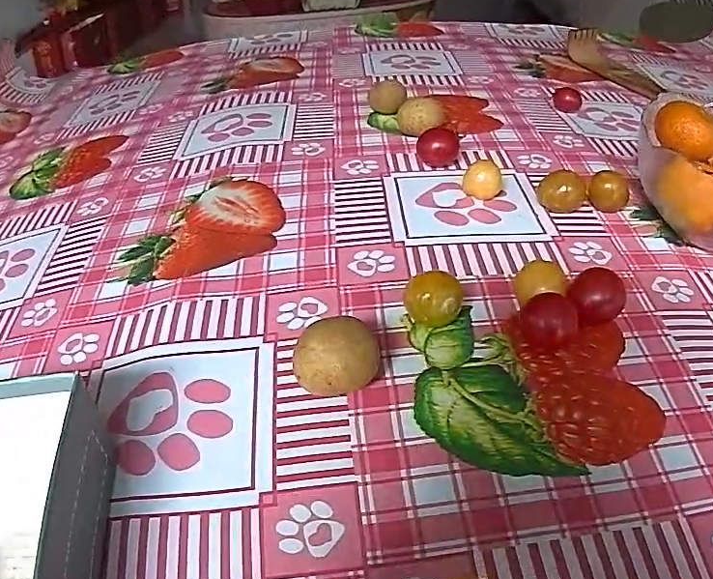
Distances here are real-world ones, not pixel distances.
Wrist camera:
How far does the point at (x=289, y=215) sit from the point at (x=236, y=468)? Roughly 14.5 cm.
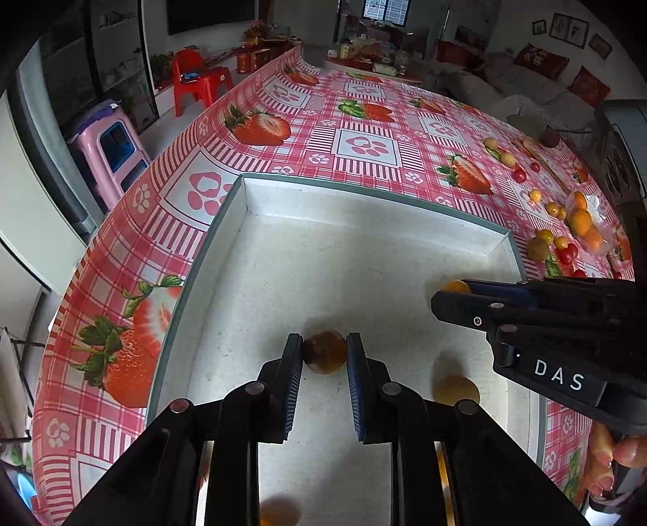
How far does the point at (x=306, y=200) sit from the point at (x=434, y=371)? Roughly 13.7 cm.
